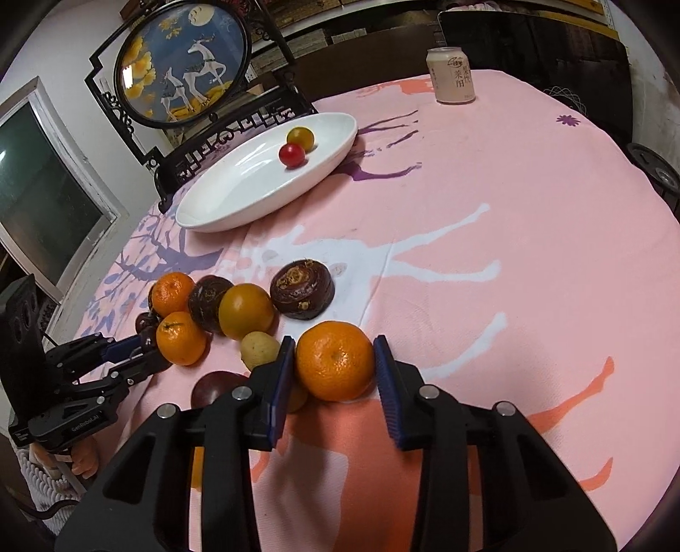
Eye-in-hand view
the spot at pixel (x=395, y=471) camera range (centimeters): 8.9
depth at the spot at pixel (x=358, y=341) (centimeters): 10.9
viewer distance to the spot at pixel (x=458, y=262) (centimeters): 14.3
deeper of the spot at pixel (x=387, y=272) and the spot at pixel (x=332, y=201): spot at pixel (x=332, y=201)
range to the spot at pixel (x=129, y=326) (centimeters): 24.1
